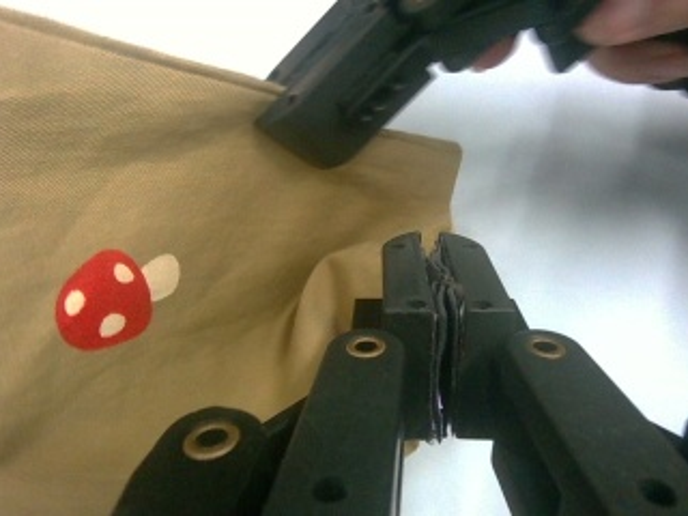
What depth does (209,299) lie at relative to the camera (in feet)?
0.422

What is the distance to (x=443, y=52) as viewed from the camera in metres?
0.107

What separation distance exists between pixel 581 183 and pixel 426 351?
0.521 ft

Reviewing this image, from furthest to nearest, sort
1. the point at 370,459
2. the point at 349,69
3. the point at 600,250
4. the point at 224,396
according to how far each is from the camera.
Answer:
the point at 600,250 > the point at 224,396 > the point at 349,69 > the point at 370,459

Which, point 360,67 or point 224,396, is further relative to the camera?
point 224,396

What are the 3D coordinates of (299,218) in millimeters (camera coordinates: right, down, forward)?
(-13, -12, 143)

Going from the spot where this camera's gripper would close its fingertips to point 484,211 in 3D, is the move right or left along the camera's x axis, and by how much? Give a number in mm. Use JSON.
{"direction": "right", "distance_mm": 39}

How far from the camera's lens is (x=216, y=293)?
129mm

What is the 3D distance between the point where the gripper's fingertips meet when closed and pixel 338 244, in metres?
0.043

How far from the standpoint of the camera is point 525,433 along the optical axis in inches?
2.50

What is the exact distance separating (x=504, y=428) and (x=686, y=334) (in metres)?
0.126

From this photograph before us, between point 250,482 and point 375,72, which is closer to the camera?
point 250,482

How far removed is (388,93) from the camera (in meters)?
0.111

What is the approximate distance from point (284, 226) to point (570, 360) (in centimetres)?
9.4

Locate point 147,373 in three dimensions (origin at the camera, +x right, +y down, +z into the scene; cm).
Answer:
(-5.1, 3.0, 12.6)

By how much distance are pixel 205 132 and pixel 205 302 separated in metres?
0.044

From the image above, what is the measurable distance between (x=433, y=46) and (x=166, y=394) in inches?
4.35

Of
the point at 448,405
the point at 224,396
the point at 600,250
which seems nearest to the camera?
the point at 448,405

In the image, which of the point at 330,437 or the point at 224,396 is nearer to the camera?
the point at 330,437

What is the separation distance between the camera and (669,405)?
0.463 feet

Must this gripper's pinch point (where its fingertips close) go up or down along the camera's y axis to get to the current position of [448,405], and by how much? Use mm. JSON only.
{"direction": "down", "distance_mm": 18}

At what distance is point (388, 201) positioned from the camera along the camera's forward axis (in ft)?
0.479

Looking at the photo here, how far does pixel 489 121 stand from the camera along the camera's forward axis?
22.3cm

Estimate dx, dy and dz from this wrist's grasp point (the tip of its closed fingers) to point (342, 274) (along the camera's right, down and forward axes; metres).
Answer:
(-0.020, -0.003, 0.025)

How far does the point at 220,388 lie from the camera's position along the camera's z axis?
0.434ft

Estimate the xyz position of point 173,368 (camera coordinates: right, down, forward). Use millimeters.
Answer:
(-45, 30, 130)
